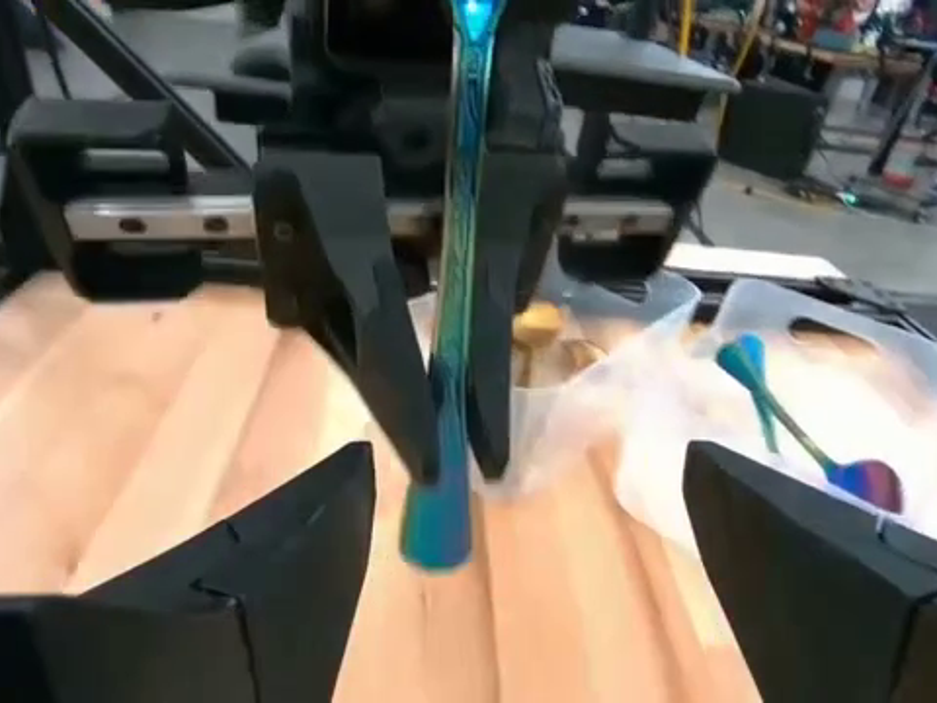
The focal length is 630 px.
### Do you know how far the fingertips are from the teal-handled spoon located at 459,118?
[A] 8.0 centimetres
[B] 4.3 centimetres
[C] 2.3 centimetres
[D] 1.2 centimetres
A

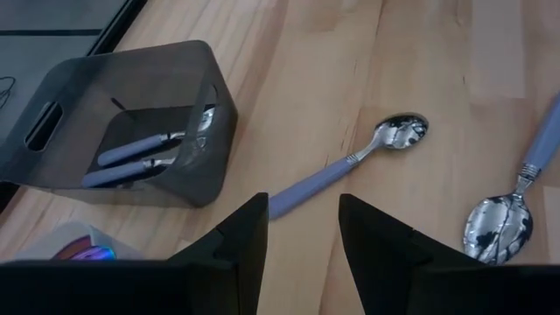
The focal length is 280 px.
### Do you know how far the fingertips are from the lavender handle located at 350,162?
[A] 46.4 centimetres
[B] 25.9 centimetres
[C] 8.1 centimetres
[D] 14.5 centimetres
D

